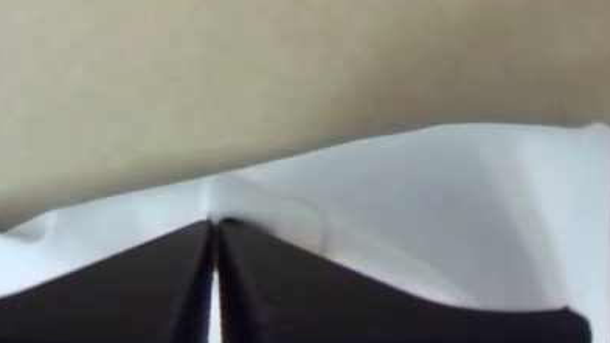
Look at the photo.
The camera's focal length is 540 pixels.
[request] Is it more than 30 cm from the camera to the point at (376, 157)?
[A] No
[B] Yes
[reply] [A] No
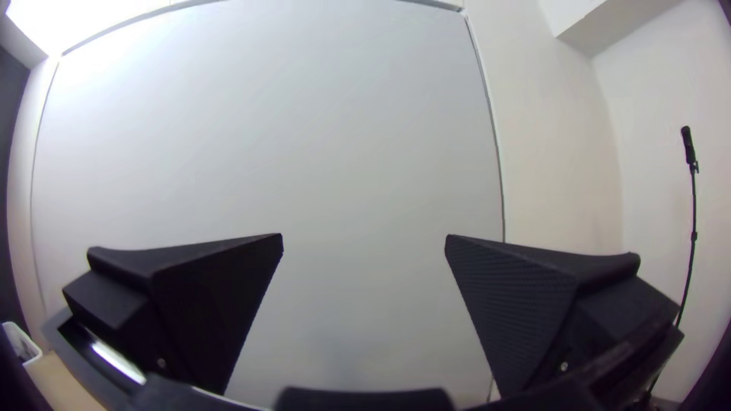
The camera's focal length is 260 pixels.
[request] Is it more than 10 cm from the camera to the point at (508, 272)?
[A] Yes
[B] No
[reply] [B] No
